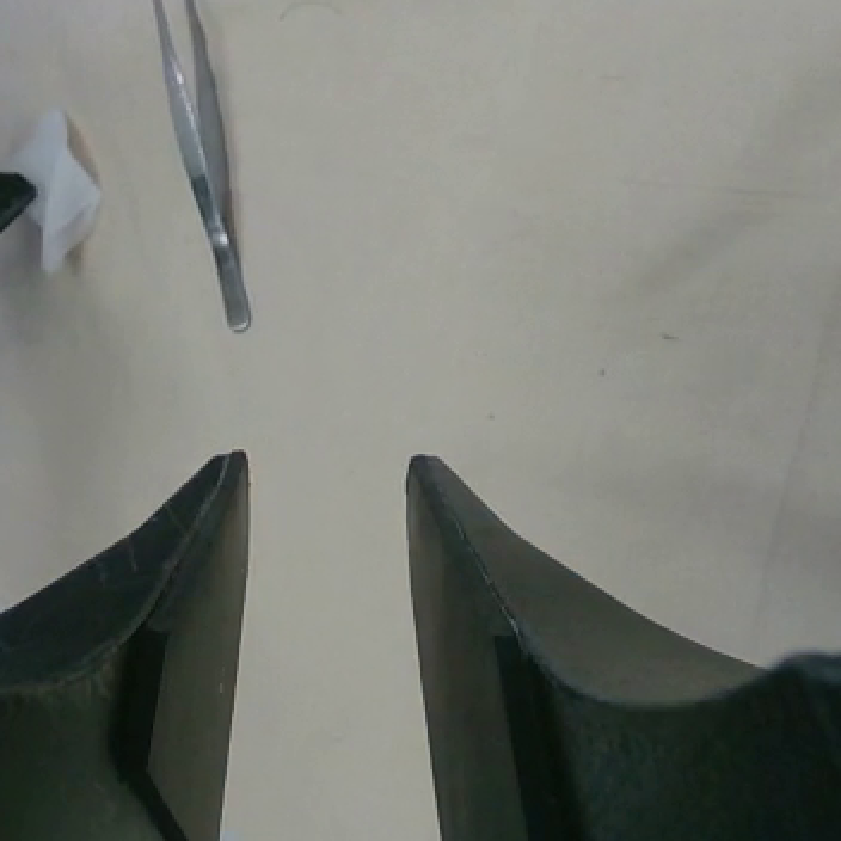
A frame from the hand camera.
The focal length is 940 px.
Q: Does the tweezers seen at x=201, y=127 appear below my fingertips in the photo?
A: nope
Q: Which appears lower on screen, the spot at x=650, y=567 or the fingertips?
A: the spot at x=650, y=567
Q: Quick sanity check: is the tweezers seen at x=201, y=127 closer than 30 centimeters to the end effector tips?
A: yep
